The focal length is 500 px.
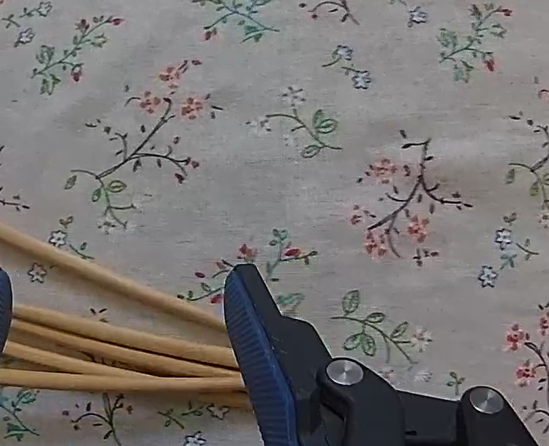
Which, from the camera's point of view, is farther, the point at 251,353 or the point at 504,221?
the point at 504,221

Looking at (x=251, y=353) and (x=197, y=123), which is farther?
(x=197, y=123)

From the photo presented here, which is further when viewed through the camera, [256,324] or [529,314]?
[529,314]

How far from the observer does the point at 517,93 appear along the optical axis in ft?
0.716

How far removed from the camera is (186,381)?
19.9 cm

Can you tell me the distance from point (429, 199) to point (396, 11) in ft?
0.298

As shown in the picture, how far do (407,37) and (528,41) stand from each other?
6.8cm

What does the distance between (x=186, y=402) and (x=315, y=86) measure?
148 mm

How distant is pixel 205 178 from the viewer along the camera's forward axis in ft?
0.704

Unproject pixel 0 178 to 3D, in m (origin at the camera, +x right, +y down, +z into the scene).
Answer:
(-0.131, -0.019, 0.214)

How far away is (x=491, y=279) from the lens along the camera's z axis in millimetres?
209

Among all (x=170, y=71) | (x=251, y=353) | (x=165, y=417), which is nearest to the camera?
(x=251, y=353)

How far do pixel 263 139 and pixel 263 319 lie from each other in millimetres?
129

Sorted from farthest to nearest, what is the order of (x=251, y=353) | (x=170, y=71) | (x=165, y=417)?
(x=170, y=71)
(x=165, y=417)
(x=251, y=353)

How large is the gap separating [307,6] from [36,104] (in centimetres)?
14.3

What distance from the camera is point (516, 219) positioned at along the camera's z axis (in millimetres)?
212

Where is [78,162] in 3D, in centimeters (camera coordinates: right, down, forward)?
(-8.9, -2.7, 21.6)

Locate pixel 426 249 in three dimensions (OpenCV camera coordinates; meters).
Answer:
(0.067, 0.013, 0.211)

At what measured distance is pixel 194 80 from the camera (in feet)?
0.725

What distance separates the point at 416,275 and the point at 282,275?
0.191 ft

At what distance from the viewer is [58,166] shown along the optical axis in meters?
0.215

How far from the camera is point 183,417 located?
0.201 metres

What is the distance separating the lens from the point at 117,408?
20.1 cm
